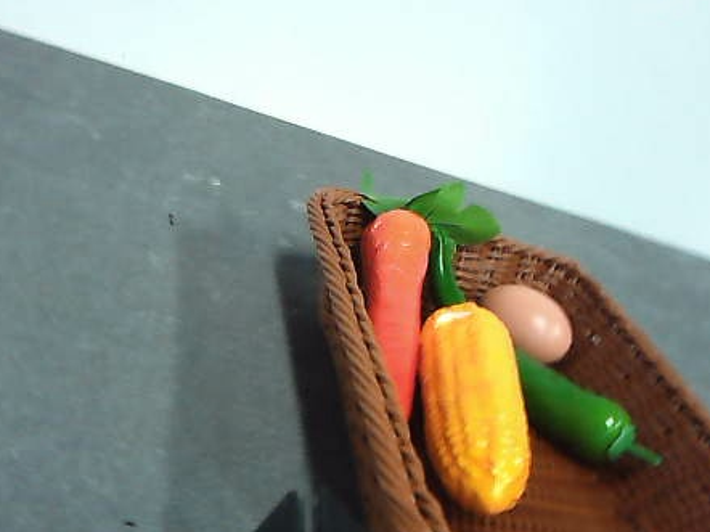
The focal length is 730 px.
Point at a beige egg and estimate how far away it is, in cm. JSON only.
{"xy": [529, 322], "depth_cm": 42.8}
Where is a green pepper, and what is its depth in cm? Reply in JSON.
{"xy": [574, 410], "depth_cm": 36.9}
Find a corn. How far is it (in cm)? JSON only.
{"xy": [474, 407], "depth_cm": 30.6}
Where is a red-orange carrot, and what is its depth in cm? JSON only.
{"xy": [394, 294], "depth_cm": 37.2}
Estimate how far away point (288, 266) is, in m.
0.479
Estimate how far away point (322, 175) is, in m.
0.646
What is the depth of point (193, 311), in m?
0.395
